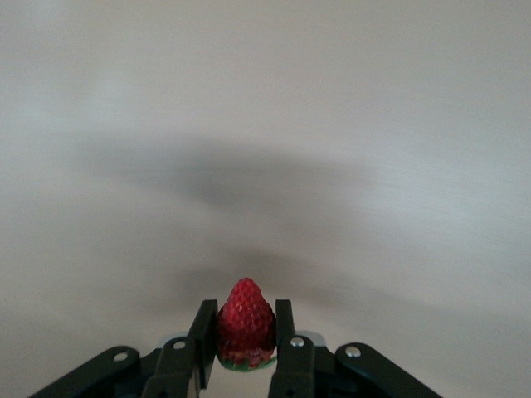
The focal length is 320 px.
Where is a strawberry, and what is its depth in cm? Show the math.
Pixel: (246, 324)
Edges: (246, 278), (246, 371)
Size in the image = 371 - 278 = 93 px
Physical size: about 4.1 cm
Depth = focal length * physical size / size in the image = 320 * 4.1 / 93 = 14.1 cm
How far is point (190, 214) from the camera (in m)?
0.237
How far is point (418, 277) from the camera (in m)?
0.211
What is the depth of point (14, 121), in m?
0.258
